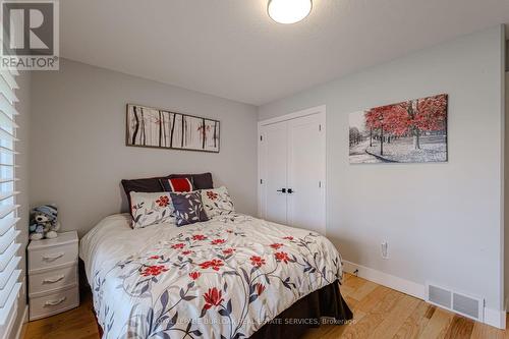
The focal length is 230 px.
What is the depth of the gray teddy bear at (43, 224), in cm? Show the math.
Opposite edges: (43, 204), (43, 238)
Physical size ≈ 29.4 cm
Apparent size = 238 - 204 = 34 px
Distance = focal length * physical size / apparent size = 230 * 29.4 / 34 = 198.9 cm
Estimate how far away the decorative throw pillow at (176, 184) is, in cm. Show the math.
Opposite edges: (161, 185), (192, 183)
Physical size ≈ 36.2 cm
Apparent size = sqrt((192 - 161)^2 + (185 - 183)^2) = 31 px
Distance = focal length * physical size / apparent size = 230 * 36.2 / 31 = 268.6 cm
